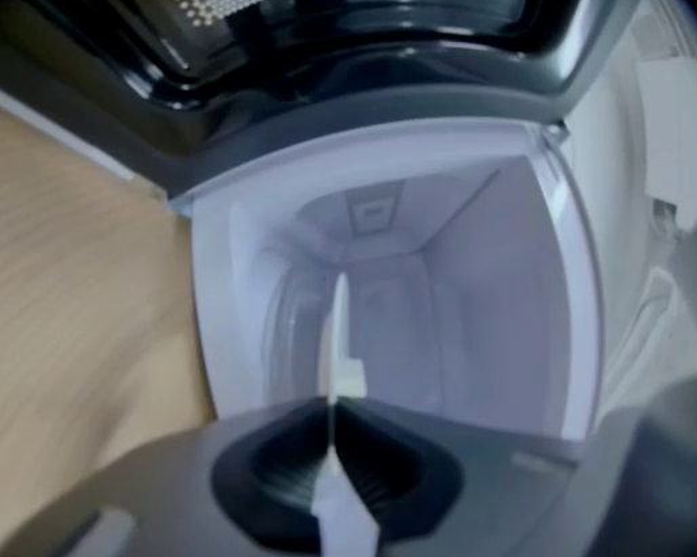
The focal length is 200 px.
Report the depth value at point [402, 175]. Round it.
11 cm.
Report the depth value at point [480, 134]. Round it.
9 cm.
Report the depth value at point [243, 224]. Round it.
11 cm.
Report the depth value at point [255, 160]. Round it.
9 cm.
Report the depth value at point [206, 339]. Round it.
10 cm.
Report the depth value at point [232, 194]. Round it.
10 cm.
